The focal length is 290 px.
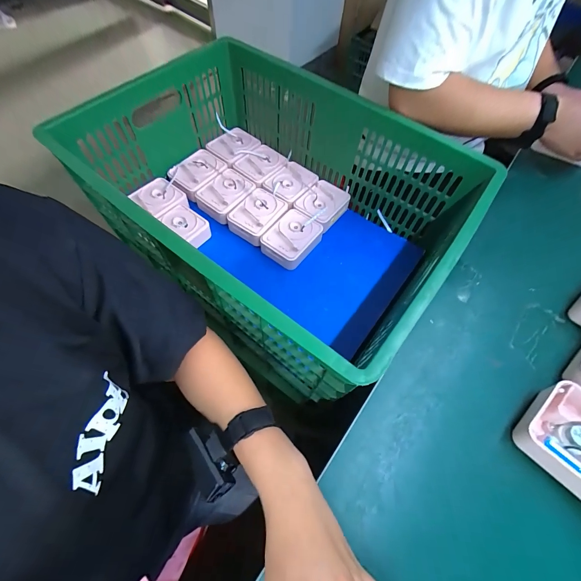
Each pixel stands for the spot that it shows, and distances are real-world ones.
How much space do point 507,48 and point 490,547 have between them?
81.4cm

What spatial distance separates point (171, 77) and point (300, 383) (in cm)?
69.5

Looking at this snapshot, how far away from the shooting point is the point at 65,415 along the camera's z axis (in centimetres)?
19.8

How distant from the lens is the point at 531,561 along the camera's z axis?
351mm

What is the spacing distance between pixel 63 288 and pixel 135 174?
56.7 cm

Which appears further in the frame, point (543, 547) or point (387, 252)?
point (387, 252)

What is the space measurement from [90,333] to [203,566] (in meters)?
0.834

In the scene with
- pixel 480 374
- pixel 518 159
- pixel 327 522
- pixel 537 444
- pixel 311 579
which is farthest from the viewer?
pixel 518 159

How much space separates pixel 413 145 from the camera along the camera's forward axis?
0.586 metres

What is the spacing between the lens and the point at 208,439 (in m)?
0.313

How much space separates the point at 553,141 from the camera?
22.16 inches

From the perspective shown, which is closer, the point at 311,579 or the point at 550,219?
the point at 311,579

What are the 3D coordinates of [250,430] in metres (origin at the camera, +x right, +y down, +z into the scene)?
(-0.042, 0.146, 0.308)

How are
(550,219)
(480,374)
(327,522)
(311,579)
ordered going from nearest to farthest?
(311,579), (327,522), (480,374), (550,219)

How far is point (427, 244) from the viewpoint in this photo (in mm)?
690

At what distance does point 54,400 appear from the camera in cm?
19.2

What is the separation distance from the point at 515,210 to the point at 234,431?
2.107 feet

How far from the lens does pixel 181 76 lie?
0.626 meters

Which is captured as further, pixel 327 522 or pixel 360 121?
pixel 360 121

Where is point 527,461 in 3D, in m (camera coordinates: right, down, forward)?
(0.292, 0.211, 0.363)

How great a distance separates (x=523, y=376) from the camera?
0.402 meters

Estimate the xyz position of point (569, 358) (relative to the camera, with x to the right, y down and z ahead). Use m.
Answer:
(0.392, 0.095, 0.413)

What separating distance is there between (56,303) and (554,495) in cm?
55.5
